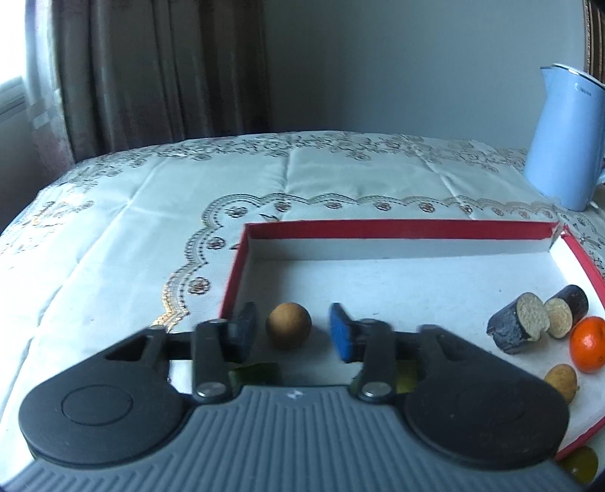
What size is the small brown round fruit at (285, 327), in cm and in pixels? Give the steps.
Physical span ≈ 2.7 cm
Opposite edges: (268, 336), (309, 315)
Span in the image = √((309 − 268)² + (336 − 315)²) = 46 px
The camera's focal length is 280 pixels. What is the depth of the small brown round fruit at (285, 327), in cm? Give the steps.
Distance from the camera = focal length × physical span / span in the image = 280 × 2.7 / 46 = 16.4 cm
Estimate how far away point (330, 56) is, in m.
0.912
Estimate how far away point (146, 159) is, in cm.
42.2
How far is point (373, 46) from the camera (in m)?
0.830
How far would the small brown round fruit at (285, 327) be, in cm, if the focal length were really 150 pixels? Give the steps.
Distance from the camera = focal length × physical span / span in the image = 150 × 2.7 / 46 = 8.8 cm
